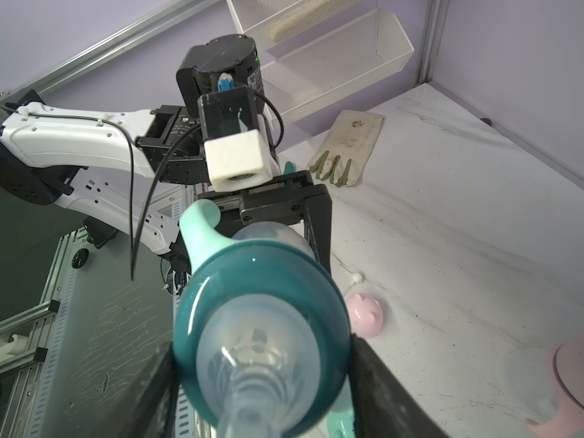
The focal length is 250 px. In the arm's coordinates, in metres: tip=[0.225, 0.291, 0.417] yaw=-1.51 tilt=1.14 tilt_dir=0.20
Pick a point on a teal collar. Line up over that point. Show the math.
Teal collar: at (262, 296)
Spot straight below the gripper: (261, 354)
Gap right in the picture ~ 0.009 m
Gap up in the picture ~ 0.009 m
Picture right, in the arm's axes = (cos(yaw), sin(yaw)) = (cos(-1.51), sin(-1.51)) = (0.061, -0.998)
Picture up, in the arm's axes = (-sin(yaw), cos(yaw)) = (0.998, 0.061)
Move = gap right * picture right + gap up * picture up = 0.009 * (0.061, -0.998) + 0.009 * (0.998, 0.061) = (0.010, -0.008) m
New position = tip + move = (0.225, 0.291) + (0.010, -0.008) = (0.235, 0.283) m
Length of the move = sqrt(0.010**2 + (-0.008)**2) = 0.013 m
Already lined up (within 0.02 m)? 0.013 < 0.02, so yes
